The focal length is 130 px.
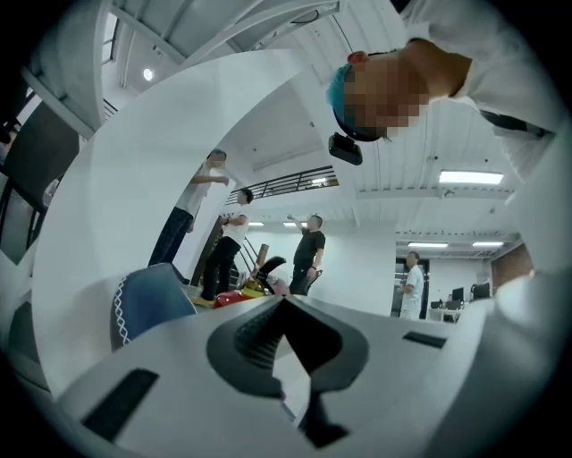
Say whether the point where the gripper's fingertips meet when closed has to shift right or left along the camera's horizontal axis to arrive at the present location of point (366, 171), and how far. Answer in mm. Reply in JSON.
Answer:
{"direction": "right", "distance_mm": 1346}

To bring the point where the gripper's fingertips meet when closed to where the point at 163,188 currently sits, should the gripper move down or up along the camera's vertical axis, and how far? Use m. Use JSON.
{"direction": "up", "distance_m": 0.133}

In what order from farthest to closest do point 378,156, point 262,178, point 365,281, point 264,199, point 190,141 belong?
1. point 262,178
2. point 264,199
3. point 365,281
4. point 378,156
5. point 190,141

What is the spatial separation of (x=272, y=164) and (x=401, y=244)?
577.8cm

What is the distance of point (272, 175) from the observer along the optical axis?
6.351m

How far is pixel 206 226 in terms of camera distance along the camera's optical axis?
6.528 feet

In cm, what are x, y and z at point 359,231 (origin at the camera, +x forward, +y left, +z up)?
(316.8, -190.1, -6.0)

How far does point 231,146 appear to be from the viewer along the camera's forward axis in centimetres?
518.5

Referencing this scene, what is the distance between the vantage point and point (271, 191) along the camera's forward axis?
4085 mm

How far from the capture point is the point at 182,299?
30.3cm

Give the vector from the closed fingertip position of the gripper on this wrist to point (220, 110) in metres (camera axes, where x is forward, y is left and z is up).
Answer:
(0.162, 0.181, 0.372)

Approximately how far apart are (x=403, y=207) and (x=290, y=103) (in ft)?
13.588

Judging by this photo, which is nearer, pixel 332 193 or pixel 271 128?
pixel 332 193

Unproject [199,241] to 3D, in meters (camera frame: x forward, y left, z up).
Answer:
(1.912, 1.336, -0.192)

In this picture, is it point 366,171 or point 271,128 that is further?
point 271,128

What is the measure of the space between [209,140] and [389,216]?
353.5 cm

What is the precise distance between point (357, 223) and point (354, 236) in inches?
14.70

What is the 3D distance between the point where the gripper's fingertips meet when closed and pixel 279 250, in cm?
408.5

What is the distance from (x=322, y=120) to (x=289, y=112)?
3.212m

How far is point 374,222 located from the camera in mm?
3042

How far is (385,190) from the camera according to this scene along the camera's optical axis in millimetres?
2075

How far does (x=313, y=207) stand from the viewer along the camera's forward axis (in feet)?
10.108

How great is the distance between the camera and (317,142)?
4213 mm

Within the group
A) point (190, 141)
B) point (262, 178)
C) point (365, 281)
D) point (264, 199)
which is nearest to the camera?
point (190, 141)

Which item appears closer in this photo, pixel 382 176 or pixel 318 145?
pixel 382 176

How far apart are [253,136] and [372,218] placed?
16.512 ft

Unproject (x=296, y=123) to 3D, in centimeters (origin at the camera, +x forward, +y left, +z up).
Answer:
(377.4, -37.5, 345.8)
